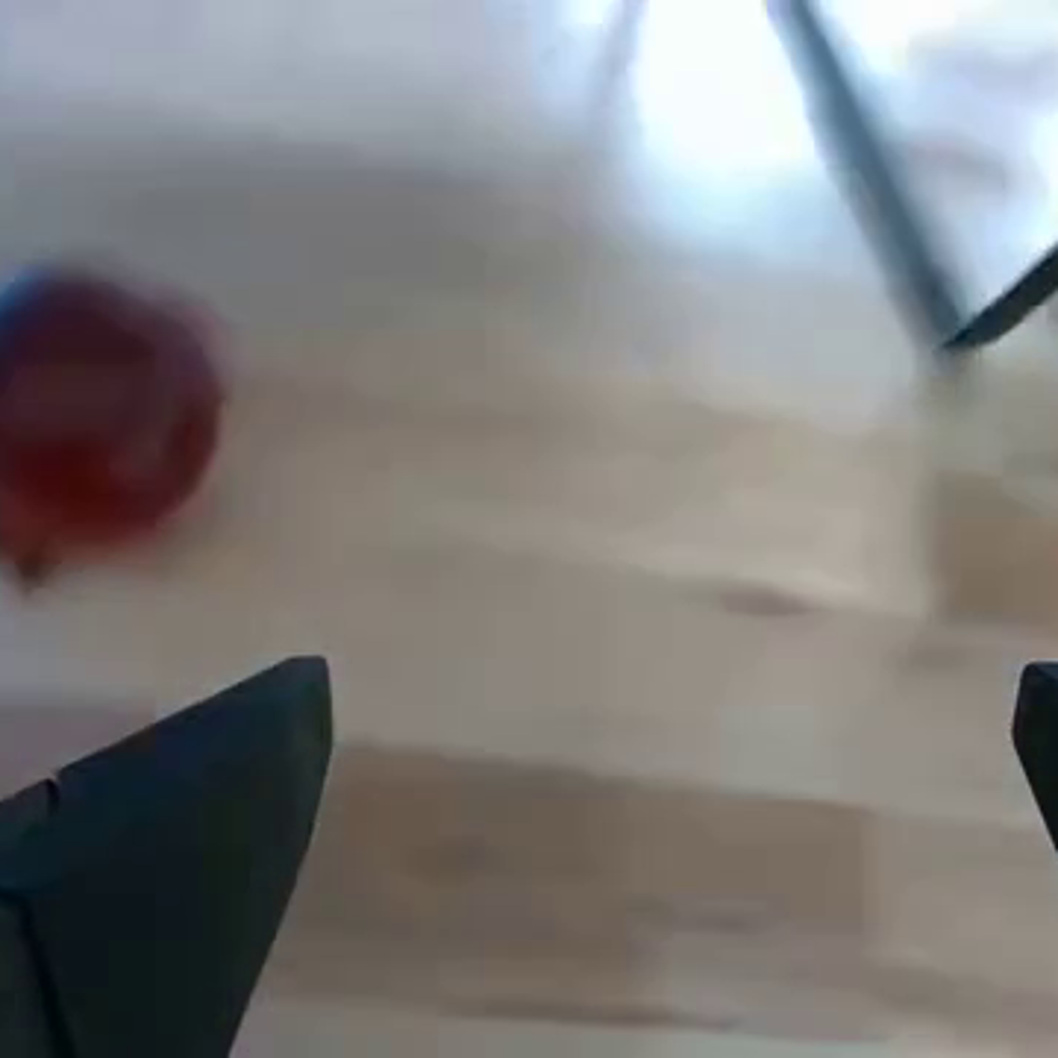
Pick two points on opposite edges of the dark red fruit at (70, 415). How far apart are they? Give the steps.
True size ≈ 4.5 cm
Edge pixels: (12, 279), (126, 543)
Apparent size = sqrt((126 - 12)^2 + (543 - 279)^2) = 288 px
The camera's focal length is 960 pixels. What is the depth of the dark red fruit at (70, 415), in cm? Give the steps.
Depth = focal length * true size / apparent size = 960 * 4.5 / 288 = 15.0 cm
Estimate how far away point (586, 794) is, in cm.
18.5
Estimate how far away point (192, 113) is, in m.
0.216
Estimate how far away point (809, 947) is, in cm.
18.5
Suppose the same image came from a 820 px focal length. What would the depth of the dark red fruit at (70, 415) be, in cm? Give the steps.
Depth = focal length * true size / apparent size = 820 * 4.5 / 288 = 12.8 cm
